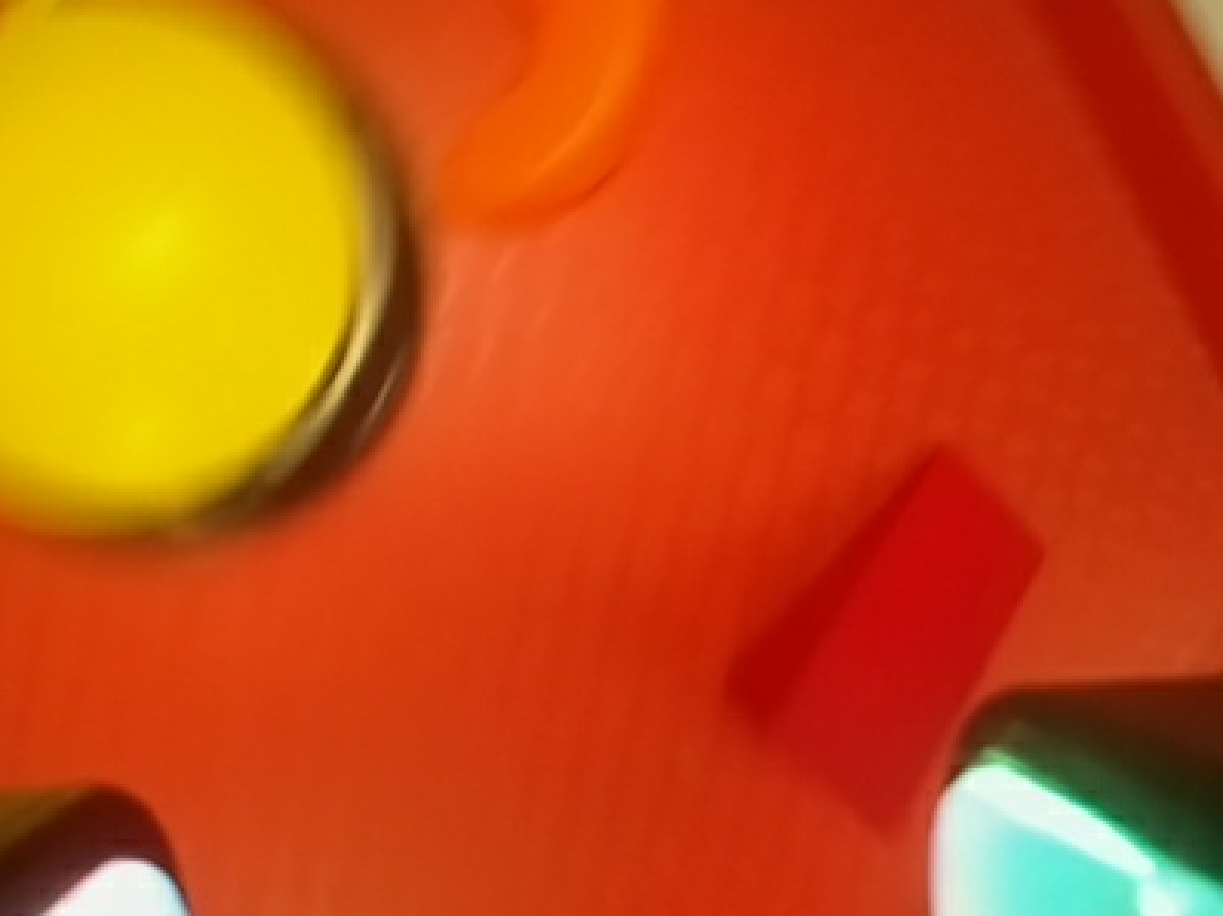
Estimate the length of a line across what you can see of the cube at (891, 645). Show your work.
Real size ≈ 6.1 cm
Edge pixels: (796, 764), (1004, 505)
Apparent size = √((1004 − 796)² + (764 − 505)²) = 332 px
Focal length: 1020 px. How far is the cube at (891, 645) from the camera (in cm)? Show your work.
Depth = focal length × real size ÷ apparent size = 1020 × 6.1 ÷ 332 = 18.7 cm
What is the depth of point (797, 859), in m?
0.192
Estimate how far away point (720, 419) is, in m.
0.186
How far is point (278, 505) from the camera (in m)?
0.178
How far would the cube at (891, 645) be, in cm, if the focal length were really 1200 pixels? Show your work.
Depth = focal length × real size ÷ apparent size = 1200 × 6.1 ÷ 332 = 22.0 cm
